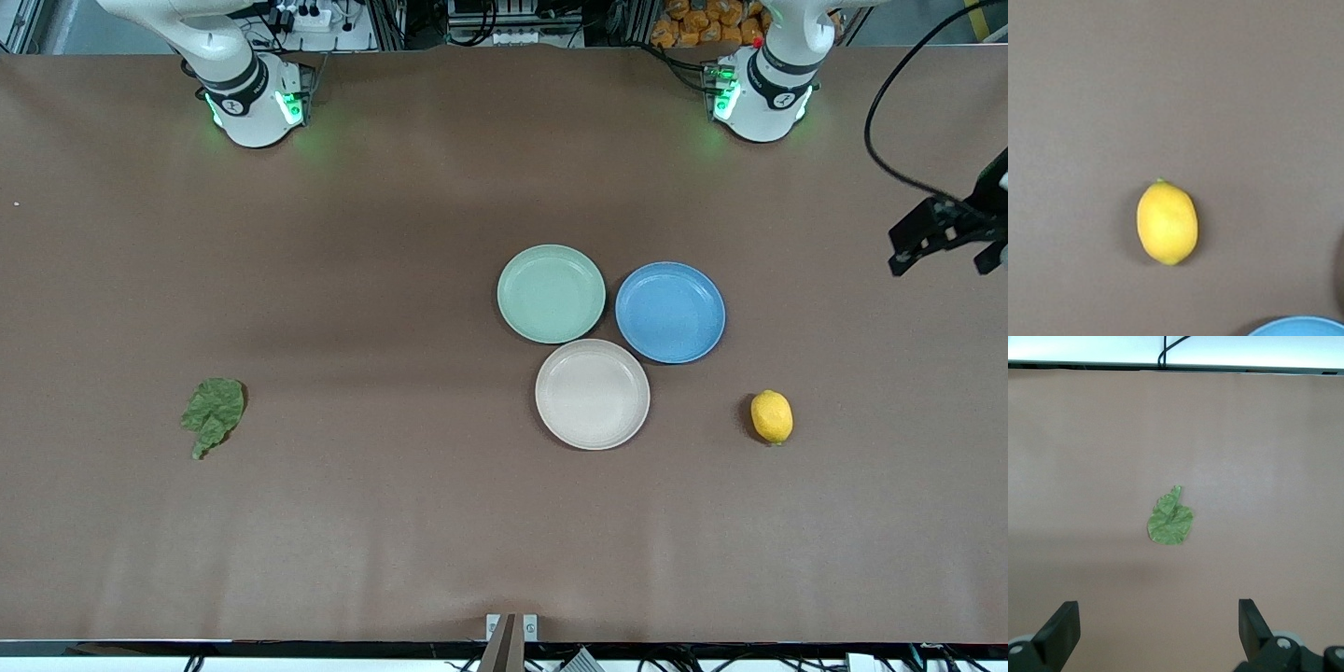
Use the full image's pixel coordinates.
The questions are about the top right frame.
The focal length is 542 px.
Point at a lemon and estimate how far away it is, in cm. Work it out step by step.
Position in the image: (1167, 221)
Edges: (1168, 183), (1168, 265)
Apparent size = 265 - 183 = 82 px
Actual size ≈ 8.7 cm
Distance from the camera = focal length * actual size / apparent size = 542 * 8.7 / 82 = 57.5 cm
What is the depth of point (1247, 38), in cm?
60.8
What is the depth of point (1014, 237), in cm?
61.3
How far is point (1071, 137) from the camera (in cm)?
61.0
